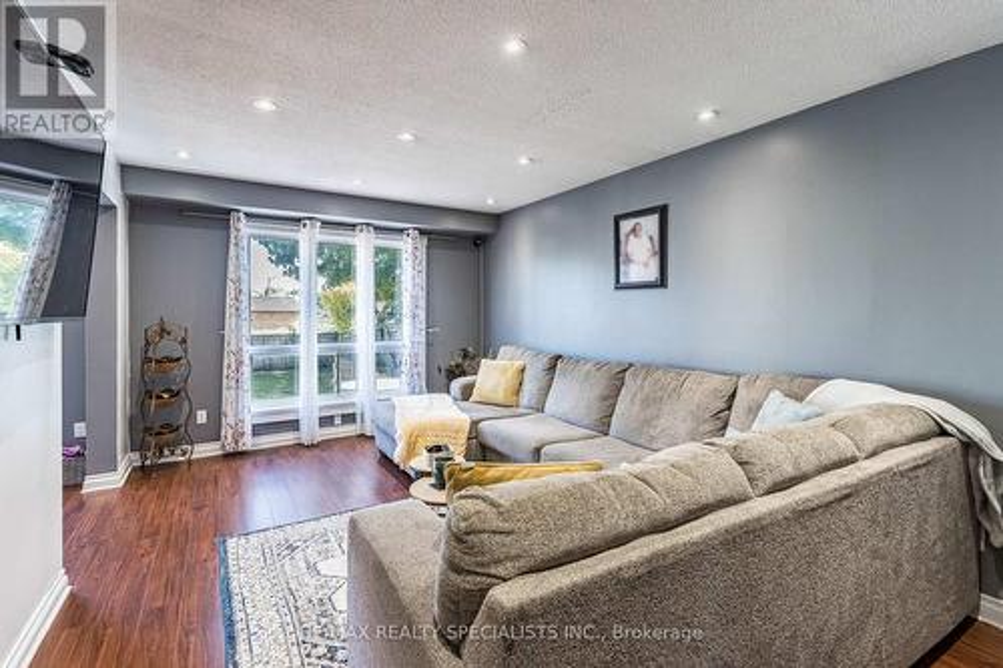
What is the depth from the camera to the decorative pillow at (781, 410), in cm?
233.2
